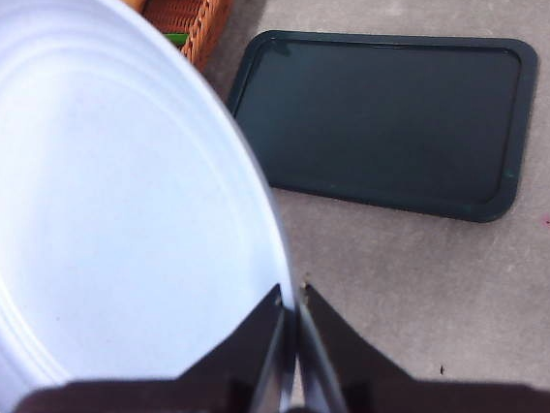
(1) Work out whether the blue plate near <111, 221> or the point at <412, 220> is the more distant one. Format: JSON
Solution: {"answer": "point at <412, 220>"}
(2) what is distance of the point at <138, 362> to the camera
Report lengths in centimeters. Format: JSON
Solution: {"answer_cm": 18.0}
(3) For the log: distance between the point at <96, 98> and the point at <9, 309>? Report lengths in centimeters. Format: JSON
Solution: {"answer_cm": 10.8}
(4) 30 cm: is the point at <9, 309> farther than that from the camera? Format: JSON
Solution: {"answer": false}
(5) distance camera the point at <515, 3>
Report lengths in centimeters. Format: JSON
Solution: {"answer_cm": 38.3}
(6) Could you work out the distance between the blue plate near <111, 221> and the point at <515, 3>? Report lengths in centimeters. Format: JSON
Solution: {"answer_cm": 39.5}
